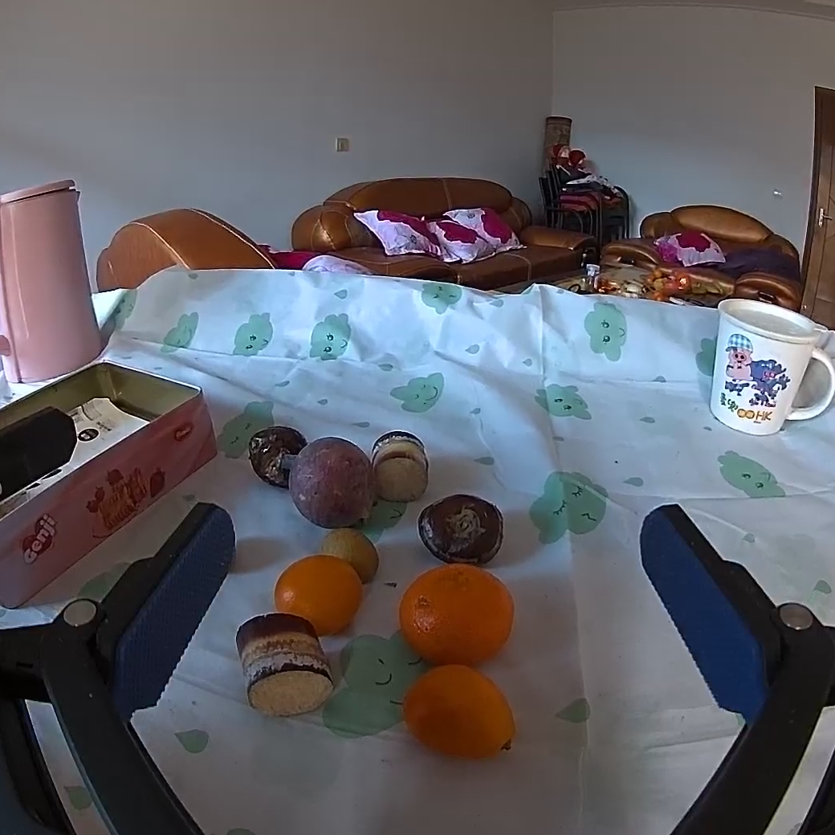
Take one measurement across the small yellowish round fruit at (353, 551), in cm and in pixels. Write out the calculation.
Real size ≈ 3.0 cm
Opposite edges: (327, 532), (377, 569)
Size in the image = √((377 - 327)² + (569 - 532)²) = 62 px
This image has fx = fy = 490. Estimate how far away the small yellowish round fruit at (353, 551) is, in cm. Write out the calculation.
Distance = focal length · real size / size in the image = 490 · 3.0 / 62 = 23.7 cm
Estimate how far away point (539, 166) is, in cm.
446.4
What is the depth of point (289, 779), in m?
0.125
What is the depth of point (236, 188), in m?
2.490
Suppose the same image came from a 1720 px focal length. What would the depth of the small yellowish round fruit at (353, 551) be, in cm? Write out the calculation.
Distance = focal length · real size / size in the image = 1720 · 3.0 / 62 = 83.2 cm
